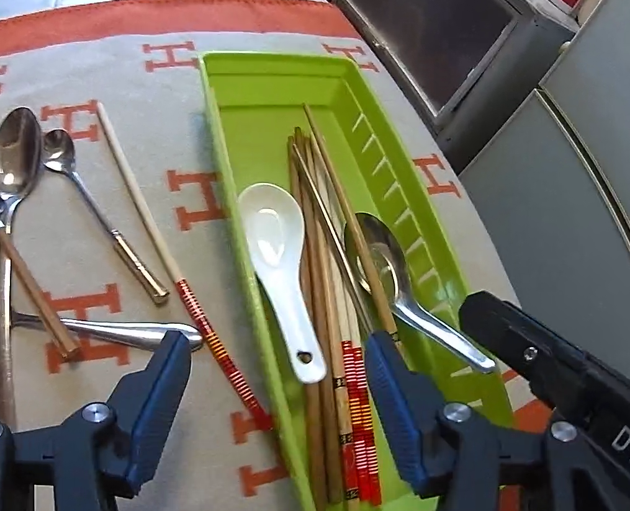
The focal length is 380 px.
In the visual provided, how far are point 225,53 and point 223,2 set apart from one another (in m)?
0.177

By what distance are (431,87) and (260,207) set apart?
638 millimetres

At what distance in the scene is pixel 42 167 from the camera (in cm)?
19.6

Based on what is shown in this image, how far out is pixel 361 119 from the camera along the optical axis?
26.2 centimetres

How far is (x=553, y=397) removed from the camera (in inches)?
3.81

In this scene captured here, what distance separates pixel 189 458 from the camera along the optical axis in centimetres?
16.0

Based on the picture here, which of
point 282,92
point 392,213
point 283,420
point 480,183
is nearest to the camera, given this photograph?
point 283,420

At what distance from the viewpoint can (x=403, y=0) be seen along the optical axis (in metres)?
0.702

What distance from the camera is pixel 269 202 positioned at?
8.83 inches

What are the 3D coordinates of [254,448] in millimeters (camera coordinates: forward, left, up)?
(172, 28, -97)

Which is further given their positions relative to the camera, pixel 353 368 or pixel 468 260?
pixel 468 260

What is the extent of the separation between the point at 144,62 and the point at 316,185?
0.181 meters

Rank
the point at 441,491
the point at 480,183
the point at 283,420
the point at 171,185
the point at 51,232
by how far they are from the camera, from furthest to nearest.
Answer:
1. the point at 480,183
2. the point at 171,185
3. the point at 51,232
4. the point at 283,420
5. the point at 441,491

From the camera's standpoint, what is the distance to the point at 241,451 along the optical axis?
0.557 ft

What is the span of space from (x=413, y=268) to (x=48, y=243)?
0.722ft

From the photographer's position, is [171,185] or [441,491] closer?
[441,491]

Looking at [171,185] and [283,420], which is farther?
[171,185]

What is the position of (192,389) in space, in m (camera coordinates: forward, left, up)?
(0.176, 0.060, -0.068)

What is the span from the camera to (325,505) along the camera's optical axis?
0.536ft

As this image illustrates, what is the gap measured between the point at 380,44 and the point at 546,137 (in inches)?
17.88

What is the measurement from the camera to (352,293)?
8.44 inches

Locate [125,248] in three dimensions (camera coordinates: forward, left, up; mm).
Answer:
(190, 103, 3)

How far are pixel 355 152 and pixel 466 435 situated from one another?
0.232 meters
